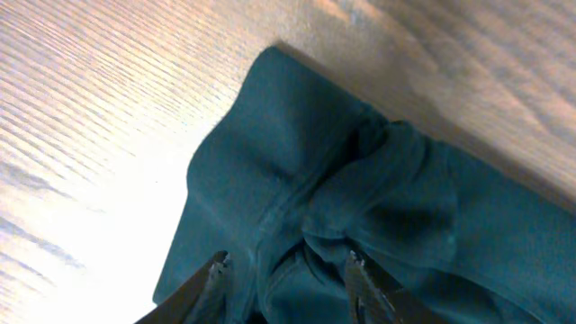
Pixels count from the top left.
> 0.11 m forward along the gripper axis — would that still leave it short of the fabric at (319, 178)? True or false?
False.
> Need to know: does aligning with the fabric require a leftward move of the jaws? True or false?
False.
